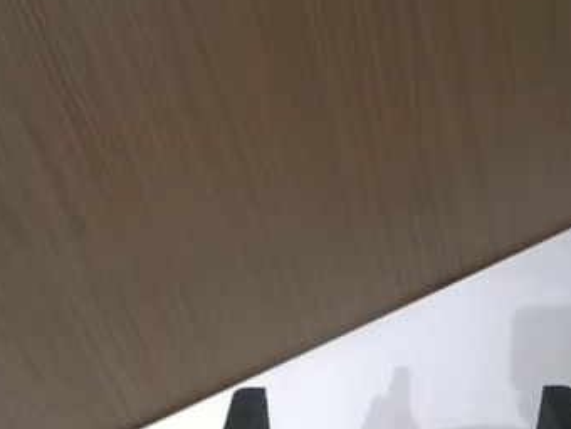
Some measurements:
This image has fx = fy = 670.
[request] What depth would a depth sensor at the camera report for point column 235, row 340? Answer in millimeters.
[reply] 397 millimeters
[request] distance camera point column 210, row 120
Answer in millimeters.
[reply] 350 millimeters
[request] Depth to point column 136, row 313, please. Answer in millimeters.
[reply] 371 millimeters
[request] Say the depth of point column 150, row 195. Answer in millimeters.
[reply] 352 millimeters
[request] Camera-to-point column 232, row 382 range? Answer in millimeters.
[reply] 407 millimeters
